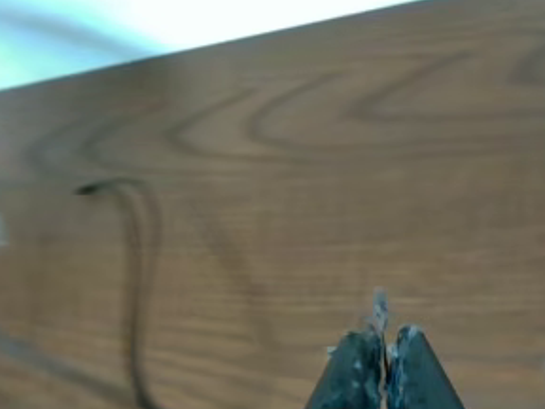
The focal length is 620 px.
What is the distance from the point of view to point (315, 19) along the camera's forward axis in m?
0.572

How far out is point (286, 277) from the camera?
0.476m

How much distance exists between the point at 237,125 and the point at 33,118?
0.301 meters

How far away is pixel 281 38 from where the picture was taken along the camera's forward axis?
588 mm

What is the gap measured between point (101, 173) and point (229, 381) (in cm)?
27.7

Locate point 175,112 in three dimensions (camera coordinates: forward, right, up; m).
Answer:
(0.623, -0.093, 0.091)

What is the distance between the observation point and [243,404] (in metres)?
0.453

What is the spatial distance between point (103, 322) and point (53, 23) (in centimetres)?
31.4

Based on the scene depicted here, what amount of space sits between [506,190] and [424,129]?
8.5 centimetres

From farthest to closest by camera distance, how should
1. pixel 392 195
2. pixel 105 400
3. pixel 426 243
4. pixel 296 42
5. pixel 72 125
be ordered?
pixel 72 125 → pixel 296 42 → pixel 105 400 → pixel 392 195 → pixel 426 243

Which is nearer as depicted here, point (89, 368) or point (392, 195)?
point (392, 195)

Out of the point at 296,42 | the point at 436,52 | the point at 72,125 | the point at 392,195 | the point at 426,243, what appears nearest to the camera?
the point at 426,243

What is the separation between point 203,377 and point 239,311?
5.4 cm

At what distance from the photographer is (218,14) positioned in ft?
1.943

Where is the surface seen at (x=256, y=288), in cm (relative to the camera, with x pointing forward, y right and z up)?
(48.7, -1.0, -6.5)

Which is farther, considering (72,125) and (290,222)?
(72,125)

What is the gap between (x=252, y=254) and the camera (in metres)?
0.502

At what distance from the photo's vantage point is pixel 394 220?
445mm

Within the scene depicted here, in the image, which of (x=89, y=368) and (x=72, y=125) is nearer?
(x=89, y=368)

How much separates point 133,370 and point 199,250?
106 mm

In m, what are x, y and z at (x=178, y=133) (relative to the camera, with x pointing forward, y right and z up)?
(0.608, -0.087, 0.069)

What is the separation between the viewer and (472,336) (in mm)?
382

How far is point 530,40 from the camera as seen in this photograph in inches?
17.41
